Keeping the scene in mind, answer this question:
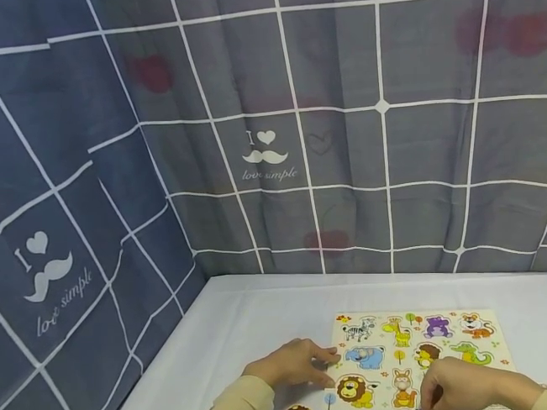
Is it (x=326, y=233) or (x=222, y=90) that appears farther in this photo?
(x=326, y=233)

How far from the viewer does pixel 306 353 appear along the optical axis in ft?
1.883

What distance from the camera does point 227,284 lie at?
2.992 ft

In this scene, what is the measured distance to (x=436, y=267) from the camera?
0.796 m

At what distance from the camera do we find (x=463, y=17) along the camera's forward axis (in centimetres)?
55.3

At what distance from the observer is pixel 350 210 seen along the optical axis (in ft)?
2.555

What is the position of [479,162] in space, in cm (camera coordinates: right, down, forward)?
(36.3, -8.5, 64.6)

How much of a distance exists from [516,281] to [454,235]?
0.174m

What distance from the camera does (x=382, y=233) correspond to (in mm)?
782

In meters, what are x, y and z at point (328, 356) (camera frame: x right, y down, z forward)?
(0.089, 0.276, 0.613)

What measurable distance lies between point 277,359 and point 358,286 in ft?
1.047

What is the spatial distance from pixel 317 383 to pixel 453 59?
598 millimetres

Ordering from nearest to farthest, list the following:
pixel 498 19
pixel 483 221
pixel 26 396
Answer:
pixel 26 396
pixel 498 19
pixel 483 221

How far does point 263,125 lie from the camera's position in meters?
0.727

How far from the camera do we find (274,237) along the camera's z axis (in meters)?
0.855

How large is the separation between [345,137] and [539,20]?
13.56 inches

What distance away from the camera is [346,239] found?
0.817m

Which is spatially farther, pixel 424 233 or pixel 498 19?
pixel 424 233

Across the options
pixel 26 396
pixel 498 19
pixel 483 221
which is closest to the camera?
pixel 26 396

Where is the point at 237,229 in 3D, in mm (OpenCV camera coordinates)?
(-76, 60, 870)

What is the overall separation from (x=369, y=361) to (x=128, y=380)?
1.299ft

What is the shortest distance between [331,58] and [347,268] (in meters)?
0.482
